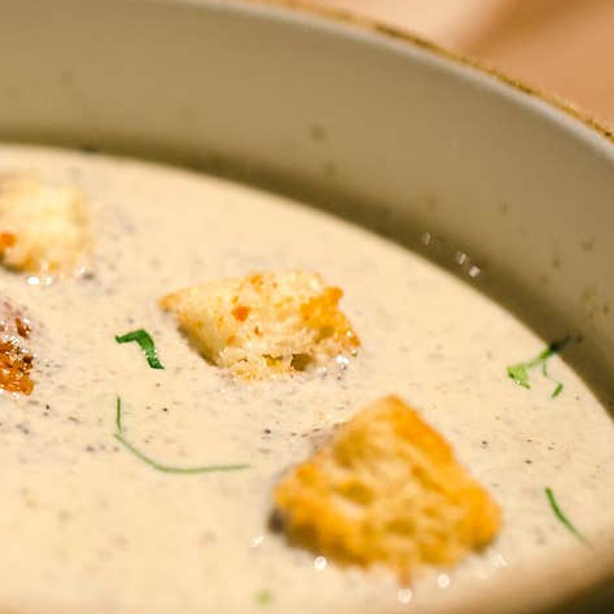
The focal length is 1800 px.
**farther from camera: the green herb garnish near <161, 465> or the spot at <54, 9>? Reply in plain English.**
Of the pair the green herb garnish near <161, 465> and the spot at <54, 9>, the one farther out is the spot at <54, 9>.

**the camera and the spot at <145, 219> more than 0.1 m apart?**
yes

